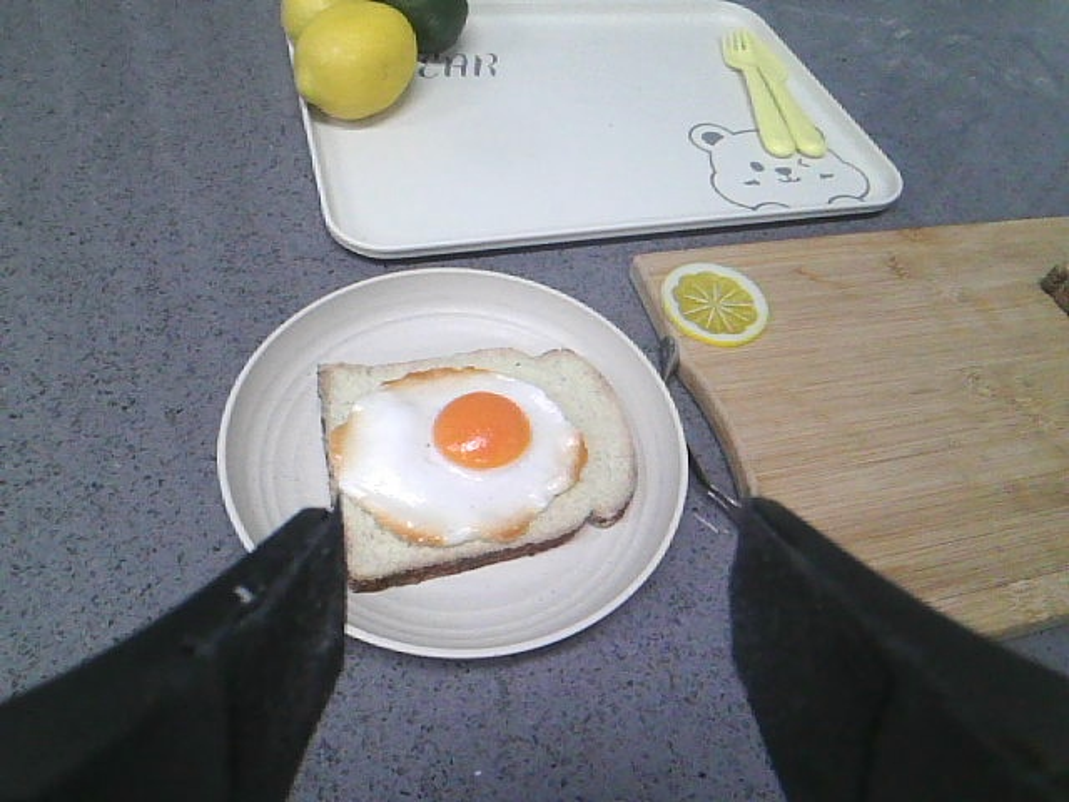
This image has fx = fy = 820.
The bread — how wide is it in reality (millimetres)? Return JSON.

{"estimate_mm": 133}

